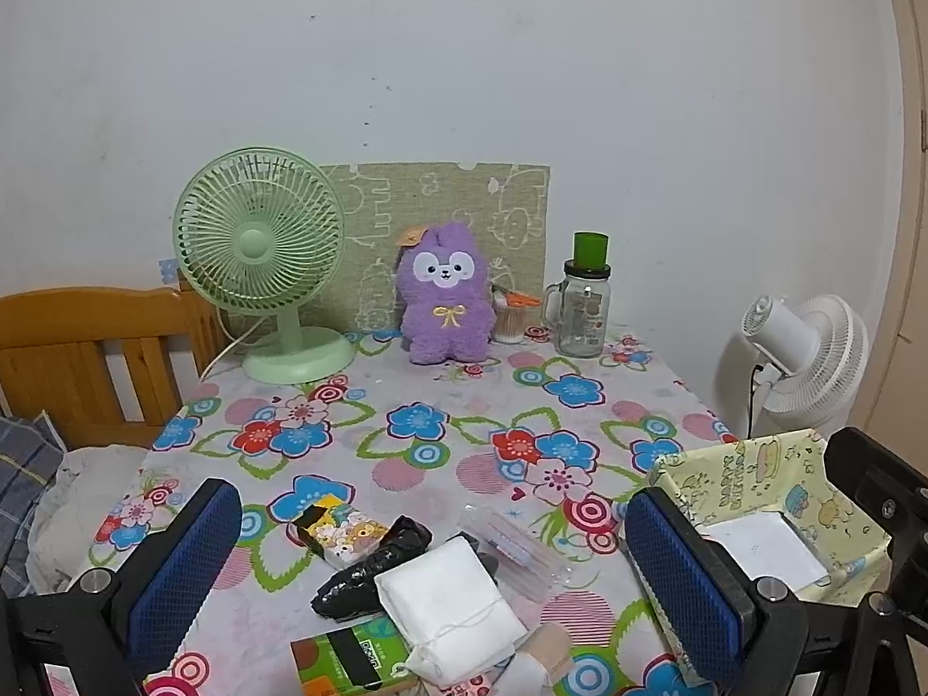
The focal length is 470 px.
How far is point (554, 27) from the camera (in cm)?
60.5
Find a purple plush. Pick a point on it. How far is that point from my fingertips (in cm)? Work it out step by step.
Where the fingertips would meet: at (429, 472), depth ≈ 13.1 cm
Purple plush: at (444, 271), depth ≈ 67.8 cm
Forward = object depth - fingertip depth = 67.8 - 13.1 = 54.7 cm
Right of the fingertips ≈ 2.1 cm
Down from the fingertips ≈ -15.2 cm
Total distance = sqrt(forward^2 + right^2 + down^2) = sqrt(54.7^2 + 2.1^2 + (-15.2)^2) = 56.8 cm
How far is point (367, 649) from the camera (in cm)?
25.1
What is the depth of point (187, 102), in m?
0.61
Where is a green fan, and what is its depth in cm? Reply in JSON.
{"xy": [260, 213], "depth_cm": 49.1}
